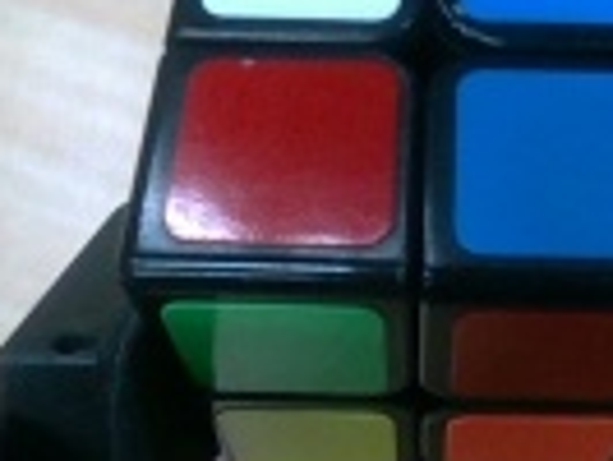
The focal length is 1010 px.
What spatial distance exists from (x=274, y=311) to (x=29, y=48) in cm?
14.1

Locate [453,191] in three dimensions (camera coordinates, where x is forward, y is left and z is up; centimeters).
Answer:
(6.1, -0.9, 0.2)

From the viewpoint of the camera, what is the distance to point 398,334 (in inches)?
2.49

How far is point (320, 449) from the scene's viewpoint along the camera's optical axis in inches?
3.25

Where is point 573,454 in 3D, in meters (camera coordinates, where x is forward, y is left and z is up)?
(0.079, -0.022, -0.018)

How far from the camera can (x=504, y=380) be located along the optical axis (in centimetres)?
6.8

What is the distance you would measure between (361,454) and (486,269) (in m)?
0.029

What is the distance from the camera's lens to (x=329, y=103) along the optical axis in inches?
2.55

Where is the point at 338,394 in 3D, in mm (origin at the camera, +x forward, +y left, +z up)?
(72, -3, -12)

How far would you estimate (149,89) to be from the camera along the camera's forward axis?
181 mm

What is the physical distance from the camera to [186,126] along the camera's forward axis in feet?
0.215

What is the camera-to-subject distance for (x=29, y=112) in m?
0.181

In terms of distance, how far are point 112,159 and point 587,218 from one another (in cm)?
12.6

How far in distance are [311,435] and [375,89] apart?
0.030 m

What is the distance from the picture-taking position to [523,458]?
0.263 feet

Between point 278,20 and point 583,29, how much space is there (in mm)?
20

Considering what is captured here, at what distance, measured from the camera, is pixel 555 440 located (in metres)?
0.077
